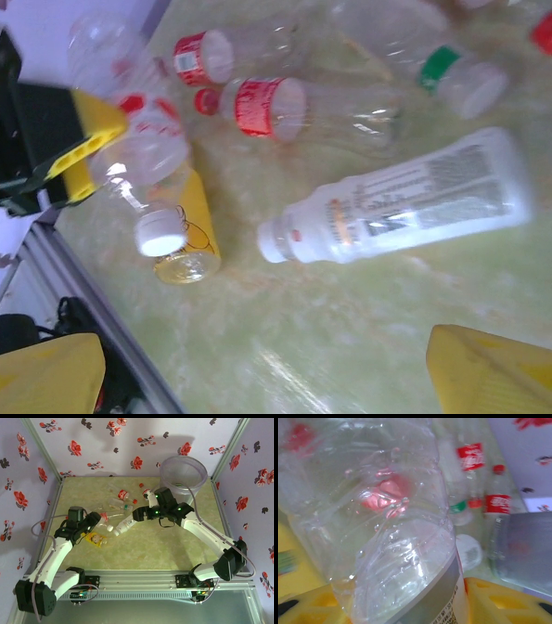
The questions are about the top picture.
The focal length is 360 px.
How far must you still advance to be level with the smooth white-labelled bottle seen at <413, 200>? around 15.2 cm
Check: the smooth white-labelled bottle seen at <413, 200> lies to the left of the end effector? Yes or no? no
